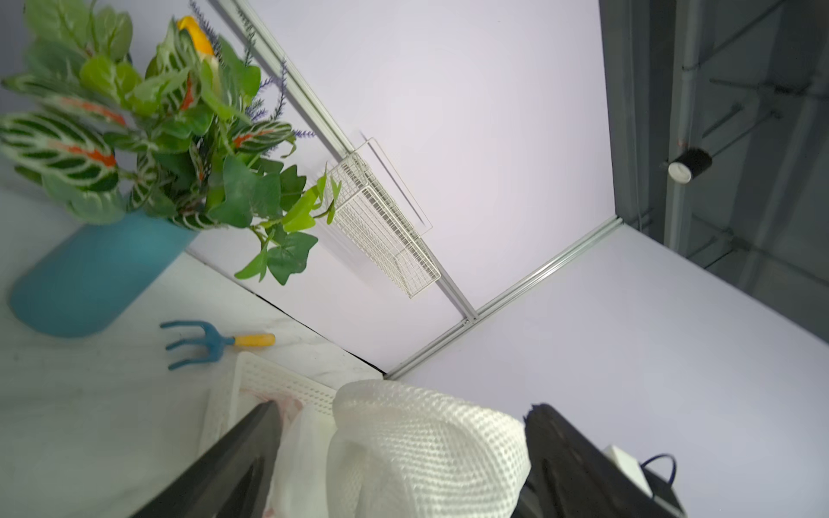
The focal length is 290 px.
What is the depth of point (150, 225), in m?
0.313
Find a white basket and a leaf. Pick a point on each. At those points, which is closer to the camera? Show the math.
White basket: pixel (257, 374), depth ≈ 50.3 cm
Leaf: pixel (289, 254), depth ≈ 32.9 cm
Comparison: 32.9 < 50.3
Answer: leaf
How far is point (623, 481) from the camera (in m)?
0.063
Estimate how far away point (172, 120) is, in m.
0.197
